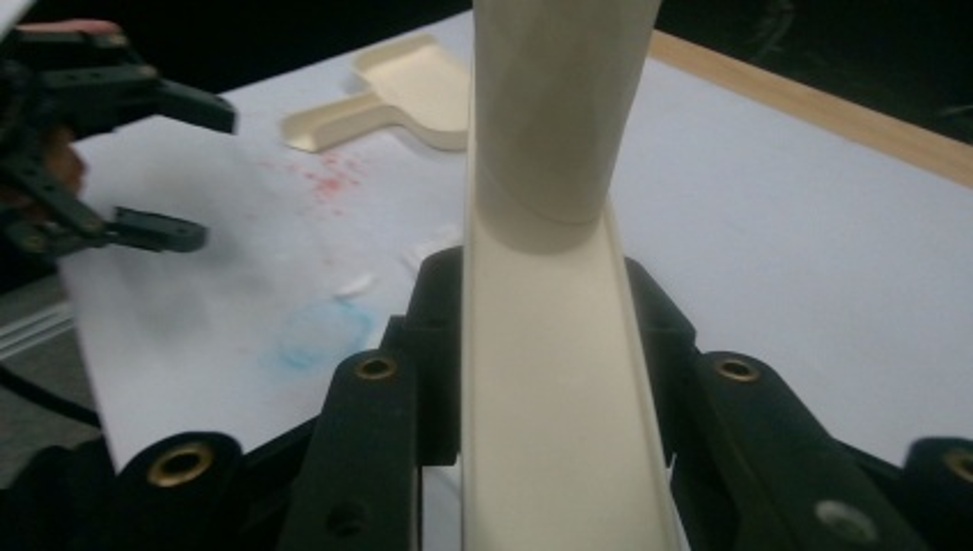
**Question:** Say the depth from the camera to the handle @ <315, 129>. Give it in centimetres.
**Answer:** 36.8 centimetres.

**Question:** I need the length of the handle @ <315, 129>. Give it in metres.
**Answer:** 0.084 metres.

